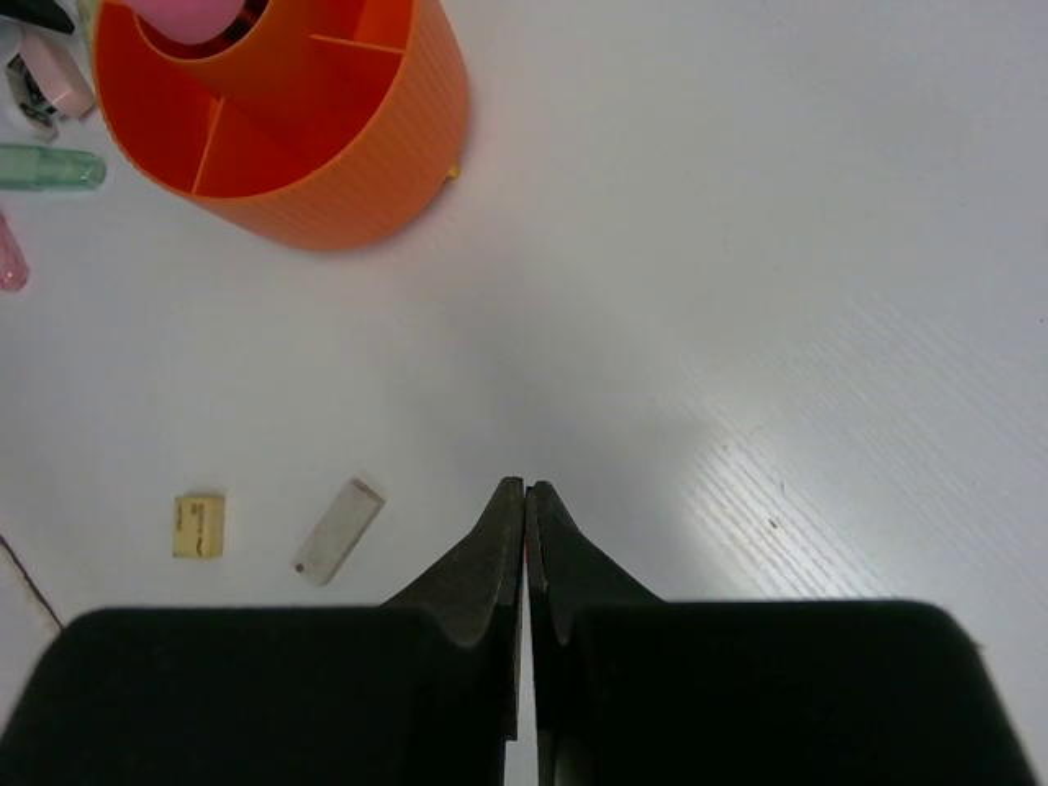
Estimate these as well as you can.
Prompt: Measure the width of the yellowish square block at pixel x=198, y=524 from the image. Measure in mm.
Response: 25mm

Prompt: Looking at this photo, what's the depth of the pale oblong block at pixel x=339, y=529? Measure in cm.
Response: 32.5cm

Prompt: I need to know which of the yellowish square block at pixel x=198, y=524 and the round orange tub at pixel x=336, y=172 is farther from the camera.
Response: the yellowish square block

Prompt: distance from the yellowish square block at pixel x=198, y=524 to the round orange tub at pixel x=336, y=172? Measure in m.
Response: 0.204m

